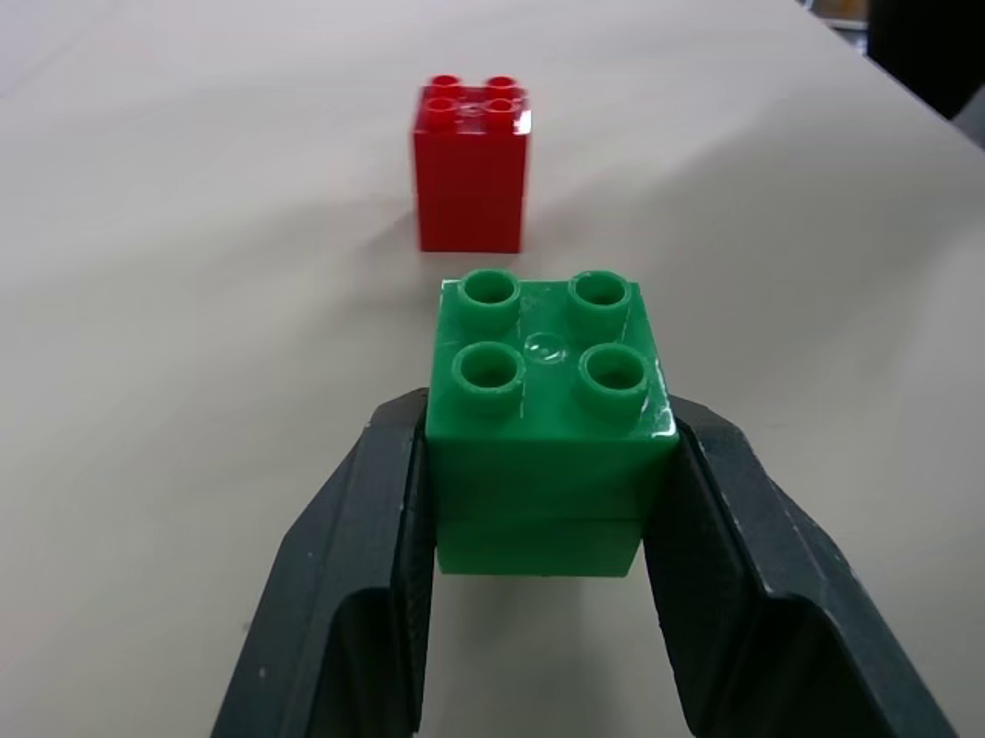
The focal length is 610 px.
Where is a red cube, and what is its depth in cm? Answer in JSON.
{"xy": [473, 168], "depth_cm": 17.3}
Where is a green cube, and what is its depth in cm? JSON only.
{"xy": [542, 412], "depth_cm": 7.9}
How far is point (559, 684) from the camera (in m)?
0.09
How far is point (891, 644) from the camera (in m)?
0.06
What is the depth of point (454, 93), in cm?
17.9
